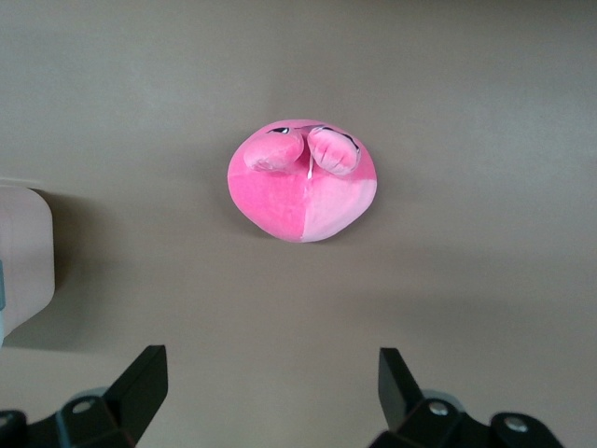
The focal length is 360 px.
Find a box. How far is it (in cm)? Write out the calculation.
Position in the image: (23, 252)
Endpoints: (27, 189), (27, 319)
Apparent span = 319 − 189 = 130 px
Real span ≈ 18.2 cm
Depth = focal length × real span / apparent span = 360 × 18.2 / 130 = 50.4 cm
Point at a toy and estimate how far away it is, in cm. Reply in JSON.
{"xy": [303, 182], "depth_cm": 38.2}
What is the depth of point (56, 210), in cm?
54.5
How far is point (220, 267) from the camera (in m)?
0.555
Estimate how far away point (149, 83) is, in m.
0.510
